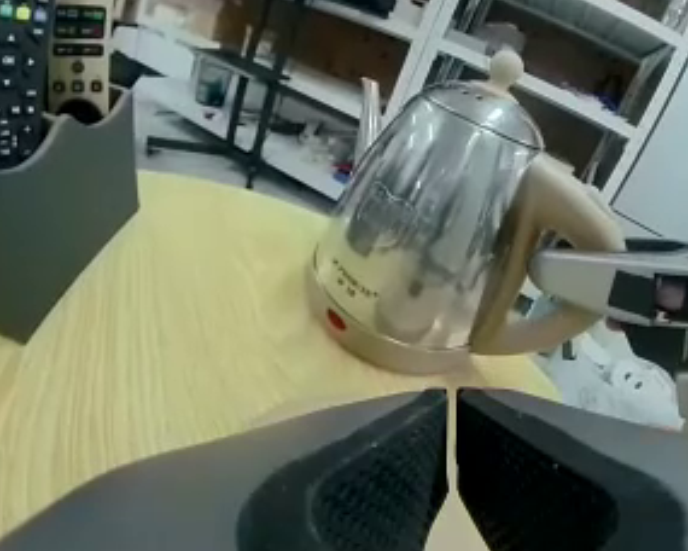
Question: Camera-to-white rack at (x=580, y=56) range?
Answer: 1427 millimetres.

Question: Camera-to-point (x=573, y=310) range?
Answer: 200 millimetres.

Question: Camera-to-point (x=481, y=269) range?
Answer: 222 millimetres.

Question: Camera-to-point (x=578, y=209) range?
Answer: 178 millimetres.

Question: Camera-to-point (x=182, y=90) range?
Answer: 2281 millimetres.

Question: Camera-to-point (x=486, y=385) range?
Answer: 269 millimetres.

Question: What is the depth value of point (x=455, y=184)?
Answer: 202 millimetres.

Question: Estimate how far from the lens point (x=184, y=122) is.
Answer: 2227 millimetres.

